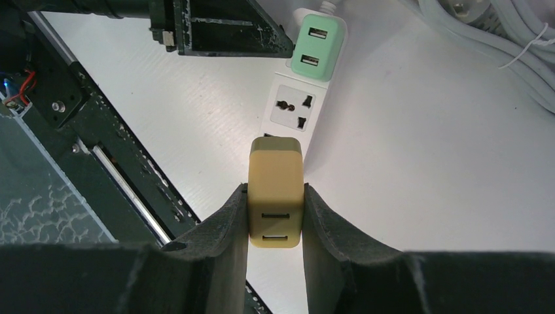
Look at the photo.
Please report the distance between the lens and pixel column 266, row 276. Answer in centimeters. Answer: Roughly 33.1 centimeters from the viewpoint.
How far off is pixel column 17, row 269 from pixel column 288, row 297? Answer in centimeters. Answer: Looks like 33.8 centimeters.
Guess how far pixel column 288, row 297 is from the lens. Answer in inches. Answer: Its depth is about 13.0 inches.
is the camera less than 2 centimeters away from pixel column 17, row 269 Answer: No
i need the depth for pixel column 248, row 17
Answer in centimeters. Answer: The depth is 20.8 centimeters.
